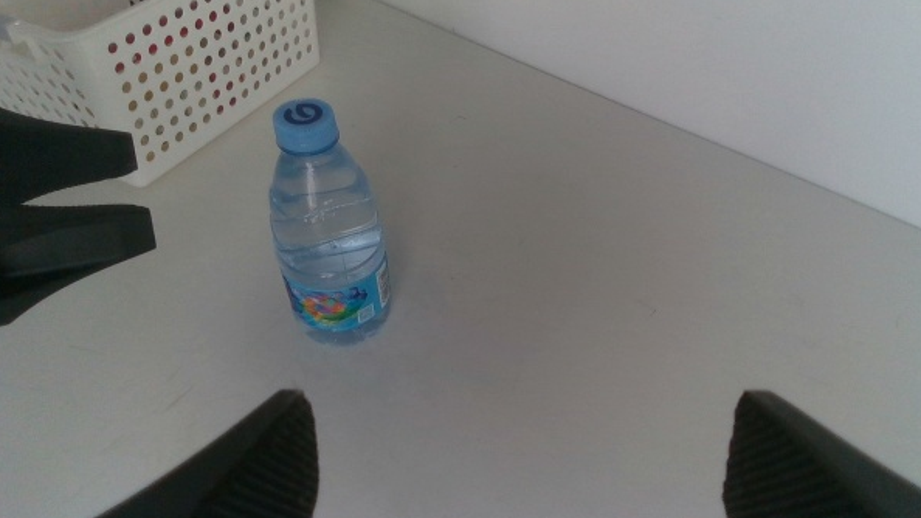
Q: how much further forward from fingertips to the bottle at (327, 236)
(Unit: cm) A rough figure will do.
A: 27
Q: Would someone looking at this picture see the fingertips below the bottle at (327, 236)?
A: yes
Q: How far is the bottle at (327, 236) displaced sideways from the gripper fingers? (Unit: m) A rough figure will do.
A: 0.10 to the left
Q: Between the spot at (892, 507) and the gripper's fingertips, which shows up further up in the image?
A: the gripper's fingertips
